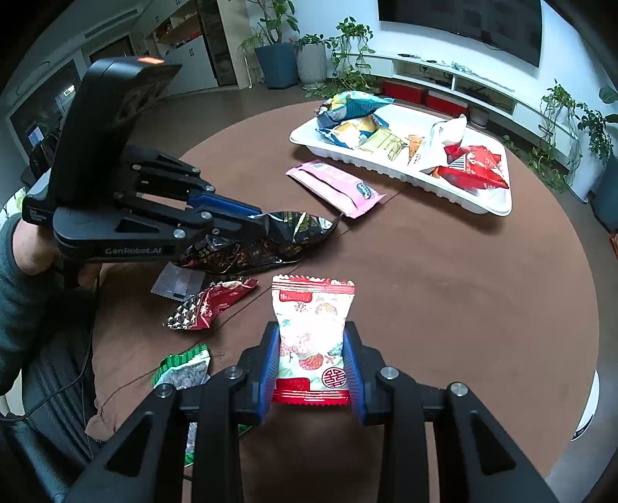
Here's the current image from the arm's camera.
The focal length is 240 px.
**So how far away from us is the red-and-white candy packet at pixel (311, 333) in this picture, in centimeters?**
11 cm

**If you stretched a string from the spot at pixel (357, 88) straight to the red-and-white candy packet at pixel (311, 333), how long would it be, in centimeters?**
207 cm

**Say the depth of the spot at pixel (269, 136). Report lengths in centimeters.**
34 cm

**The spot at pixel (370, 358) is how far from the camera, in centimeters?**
9 cm

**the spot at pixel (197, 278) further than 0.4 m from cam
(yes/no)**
no

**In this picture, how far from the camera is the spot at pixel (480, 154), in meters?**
0.18 m

